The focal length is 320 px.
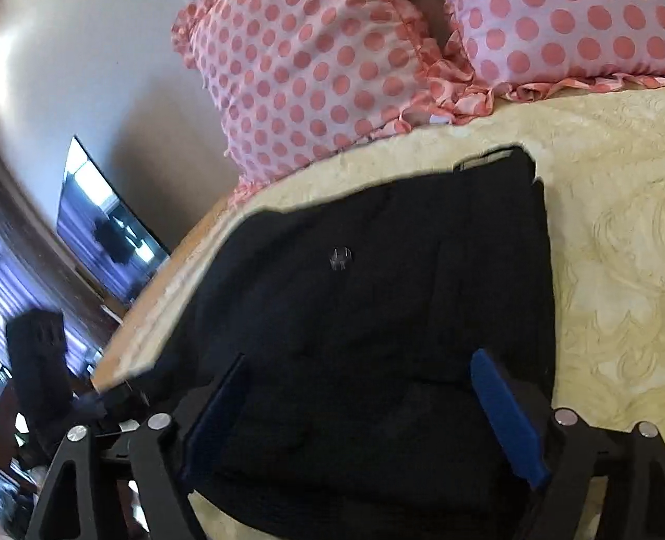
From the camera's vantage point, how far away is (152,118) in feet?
2.50

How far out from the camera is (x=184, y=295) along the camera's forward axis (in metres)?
0.43

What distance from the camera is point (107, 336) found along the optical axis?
2.33m

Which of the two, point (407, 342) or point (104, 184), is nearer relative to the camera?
point (407, 342)

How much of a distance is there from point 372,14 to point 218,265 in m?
0.38

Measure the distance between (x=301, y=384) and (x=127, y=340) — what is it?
477mm

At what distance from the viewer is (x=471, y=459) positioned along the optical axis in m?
0.09

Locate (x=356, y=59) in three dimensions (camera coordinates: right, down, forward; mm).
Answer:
(27, -287, 371)

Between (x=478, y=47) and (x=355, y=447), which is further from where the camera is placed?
(x=478, y=47)

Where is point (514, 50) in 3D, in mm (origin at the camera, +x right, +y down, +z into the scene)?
(198, -249, 255)

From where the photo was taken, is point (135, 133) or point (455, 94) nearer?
point (455, 94)

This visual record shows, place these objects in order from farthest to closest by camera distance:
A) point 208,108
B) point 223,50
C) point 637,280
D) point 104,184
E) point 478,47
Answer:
point 104,184, point 208,108, point 223,50, point 478,47, point 637,280

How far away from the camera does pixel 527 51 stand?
245mm

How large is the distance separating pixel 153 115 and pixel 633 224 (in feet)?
3.39

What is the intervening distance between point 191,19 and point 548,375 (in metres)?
0.81

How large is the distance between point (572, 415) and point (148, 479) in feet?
0.34

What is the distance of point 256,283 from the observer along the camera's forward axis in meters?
0.26

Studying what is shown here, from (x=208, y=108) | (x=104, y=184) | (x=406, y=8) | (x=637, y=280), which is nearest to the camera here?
(x=637, y=280)

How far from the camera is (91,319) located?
2.33 meters

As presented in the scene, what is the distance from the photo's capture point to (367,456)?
0.12 meters

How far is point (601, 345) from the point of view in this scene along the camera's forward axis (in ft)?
0.32

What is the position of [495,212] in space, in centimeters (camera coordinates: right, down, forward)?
(8.9, -3.2, 15.9)

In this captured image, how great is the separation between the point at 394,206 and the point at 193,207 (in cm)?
93.5
